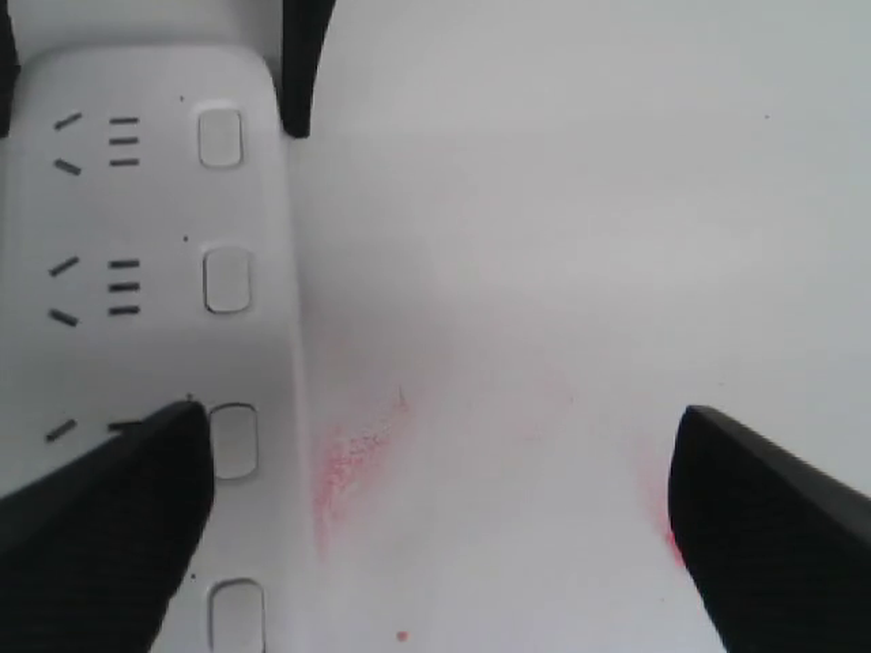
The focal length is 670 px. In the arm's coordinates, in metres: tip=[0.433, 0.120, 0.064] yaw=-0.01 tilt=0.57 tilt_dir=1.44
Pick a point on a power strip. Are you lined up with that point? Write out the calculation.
Power strip: pixel (150, 271)
Going straight down, the gripper lands at: (412, 467)
Gap right in the image ≈ -0.070 m
Gap up in the image ≈ 0.049 m
Image right, in the arm's axes = (cos(yaw), sin(yaw)) = (cos(-0.01), sin(-0.01)) = (1.000, -0.010)
Image up, in the arm's axes = (-sin(yaw), cos(yaw)) = (0.010, 1.000)
Move = gap right × image right + gap up × image up = -0.070 × (1.000, -0.010) + 0.049 × (0.010, 1.000) = (-0.070, 0.050) m
Target = tip + move = (0.433, 0.120) + (-0.070, 0.050) = (0.363, 0.170) m
Distance to move = √((-0.070)² + 0.050²) = 0.086 m
Lined up (within 0.02 m)? 0.086 ≥ 0.02, so no
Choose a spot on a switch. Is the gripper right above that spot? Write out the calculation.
Switch: pixel (234, 422)
Going straight down, the gripper lands at: (412, 467)
Gap right in the image ≈ -0.047 m
Gap up in the image ≈ 0.012 m
Image right, in the arm's axes = (cos(yaw), sin(yaw)) = (cos(-0.01), sin(-0.01)) = (1.000, -0.010)
Image up, in the arm's axes = (-sin(yaw), cos(yaw)) = (0.010, 1.000)
Move = gap right × image right + gap up × image up = -0.047 × (1.000, -0.010) + 0.012 × (0.010, 1.000) = (-0.047, 0.012) m
Target = tip + move = (0.433, 0.120) + (-0.047, 0.012) = (0.386, 0.132) m
Distance to move = √((-0.047)² + 0.012²) = 0.049 m
Lined up (within 0.02 m)? 0.049 ≥ 0.02, so no
